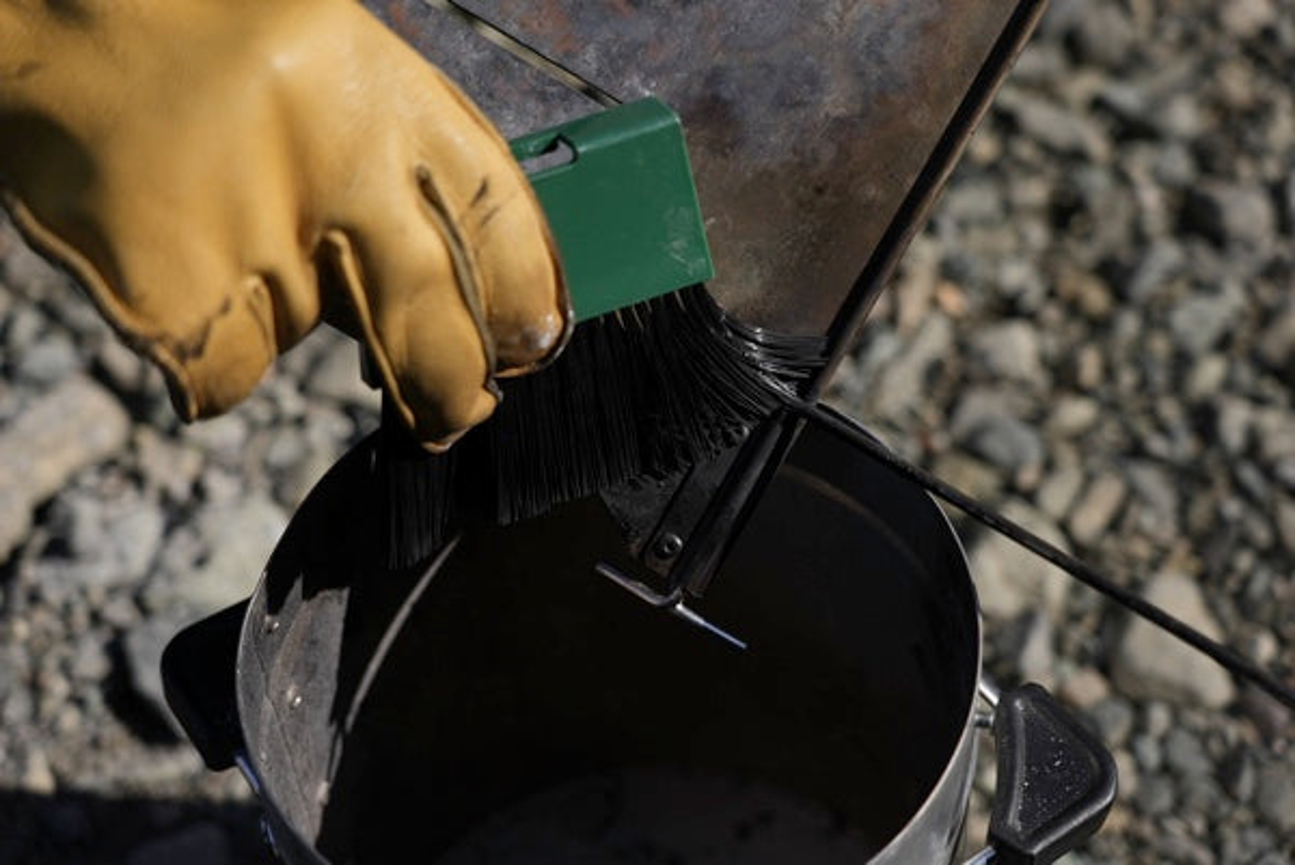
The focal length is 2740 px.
What's the straight distance from the brush seen at 616,350 over to the glove finger seen at 497,231? Answer in a sentence.

In the real scene, the brush seen at 616,350 and the glove finger seen at 497,231 are separated by 9.6 centimeters, point to point.

Compare the depth of the green brush handle seen at 620,206 and the gray pebble seen at 1168,654; which is closer to the camera? Answer in a sentence.

From the camera's viewpoint, the closer of the green brush handle seen at 620,206 and the gray pebble seen at 1168,654 is the green brush handle.

Could you check if the glove finger seen at 497,231 is closer to the camera than 200 centimeters?

yes

distance from pixel 247,100 to the black plastic grip on bucket seen at 206,684? Answer in a sentence.

As the crow flies, pixel 247,100 to the black plastic grip on bucket seen at 206,684 is 23.9 centimeters.

How far off is the brush from whoever took this picture? Answer in a sentence.

Along the camera's viewing axis, the brush is 82.2 centimeters out.

Could you figure out which of the black plastic grip on bucket seen at 206,684 and pixel 1151,221 is farther away? Answer in a sentence.

Seen from the camera, of the black plastic grip on bucket seen at 206,684 and pixel 1151,221 the further one is pixel 1151,221.

Report the depth value at pixel 370,149. Tell me briefly.

In camera coordinates, pixel 370,149 has a depth of 72.1 centimeters.

In this photo, does pixel 247,100 lie less than 90 centimeters from the point the shot was taken from?

yes

